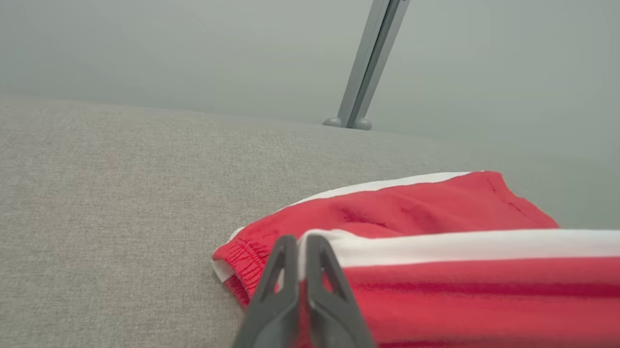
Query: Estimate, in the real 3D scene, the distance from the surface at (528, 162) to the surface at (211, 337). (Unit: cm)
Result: 48
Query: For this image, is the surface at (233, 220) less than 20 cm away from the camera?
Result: no
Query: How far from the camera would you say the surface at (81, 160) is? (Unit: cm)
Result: 28
